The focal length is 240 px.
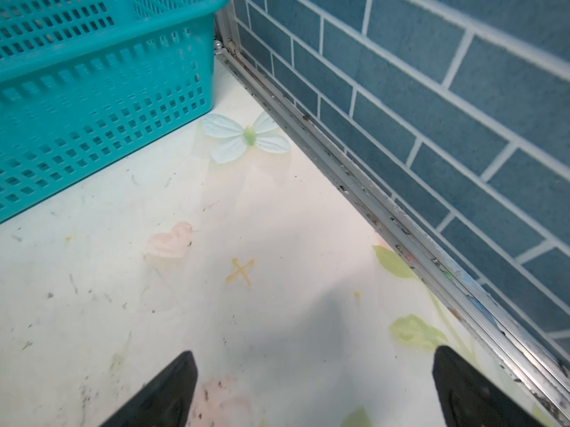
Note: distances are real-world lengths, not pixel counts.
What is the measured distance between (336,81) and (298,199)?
5.72 inches

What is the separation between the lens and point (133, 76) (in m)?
0.220

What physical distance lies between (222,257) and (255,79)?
0.996 feet

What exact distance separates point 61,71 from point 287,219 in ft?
0.627

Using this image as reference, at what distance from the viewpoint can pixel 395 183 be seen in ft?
0.895

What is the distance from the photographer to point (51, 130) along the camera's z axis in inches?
8.21

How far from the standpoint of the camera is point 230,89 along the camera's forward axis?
1.117 ft

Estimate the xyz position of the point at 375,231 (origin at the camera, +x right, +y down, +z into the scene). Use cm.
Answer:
(8.7, 1.6, 22.1)

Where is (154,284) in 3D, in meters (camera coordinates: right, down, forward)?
(-0.102, 0.053, 0.202)

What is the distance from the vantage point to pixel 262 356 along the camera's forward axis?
0.171 meters

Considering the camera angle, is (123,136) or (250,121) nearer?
(123,136)

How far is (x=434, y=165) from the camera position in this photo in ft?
0.712

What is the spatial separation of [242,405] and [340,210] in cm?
16.4

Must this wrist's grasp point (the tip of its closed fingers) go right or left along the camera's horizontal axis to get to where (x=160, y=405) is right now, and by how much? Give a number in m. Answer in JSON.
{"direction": "left", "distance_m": 0.047}

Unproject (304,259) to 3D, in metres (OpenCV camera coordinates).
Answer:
(0.018, 0.038, 0.208)

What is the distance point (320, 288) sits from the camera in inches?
7.64

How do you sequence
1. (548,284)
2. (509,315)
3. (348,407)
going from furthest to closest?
1. (509,315)
2. (548,284)
3. (348,407)

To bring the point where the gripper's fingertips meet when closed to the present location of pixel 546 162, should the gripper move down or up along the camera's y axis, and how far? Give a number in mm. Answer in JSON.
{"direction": "up", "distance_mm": 84}

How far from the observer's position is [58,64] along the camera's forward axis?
18.2cm

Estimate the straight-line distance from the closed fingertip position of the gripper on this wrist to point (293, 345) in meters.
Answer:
0.088

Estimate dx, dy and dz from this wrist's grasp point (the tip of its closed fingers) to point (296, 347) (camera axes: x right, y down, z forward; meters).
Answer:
(-0.001, 0.038, 0.079)

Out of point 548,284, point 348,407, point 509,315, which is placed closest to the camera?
point 348,407

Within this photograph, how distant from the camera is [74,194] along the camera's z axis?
0.824 ft

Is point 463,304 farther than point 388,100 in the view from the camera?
No

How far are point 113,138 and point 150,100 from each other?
1.93 inches

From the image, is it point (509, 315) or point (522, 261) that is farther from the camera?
point (509, 315)

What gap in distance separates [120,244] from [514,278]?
1.150ft
